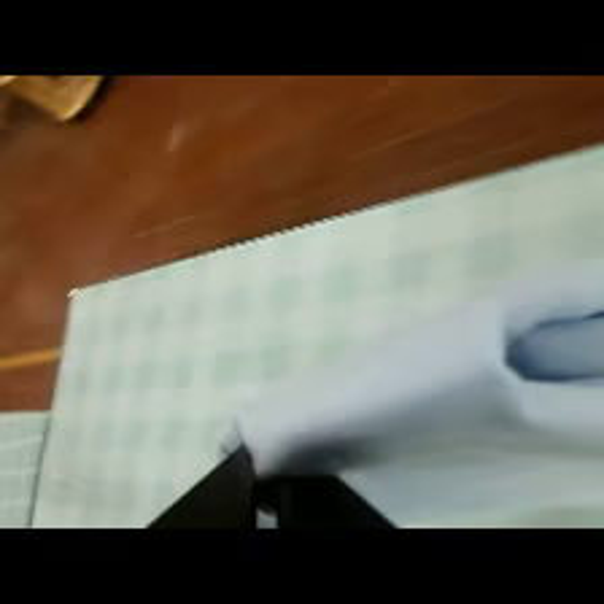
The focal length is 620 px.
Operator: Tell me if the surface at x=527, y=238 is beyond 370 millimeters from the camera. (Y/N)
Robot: Y
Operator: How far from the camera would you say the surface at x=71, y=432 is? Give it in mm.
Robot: 918
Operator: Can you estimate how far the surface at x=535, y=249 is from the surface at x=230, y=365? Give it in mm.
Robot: 353
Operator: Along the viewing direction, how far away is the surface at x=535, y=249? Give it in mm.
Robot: 510
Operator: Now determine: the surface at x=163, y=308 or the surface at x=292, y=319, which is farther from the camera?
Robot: surface at x=163, y=308
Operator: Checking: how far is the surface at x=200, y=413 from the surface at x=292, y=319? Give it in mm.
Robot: 169
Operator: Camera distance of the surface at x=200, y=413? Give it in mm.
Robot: 740
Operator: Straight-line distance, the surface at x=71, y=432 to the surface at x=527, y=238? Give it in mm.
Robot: 683
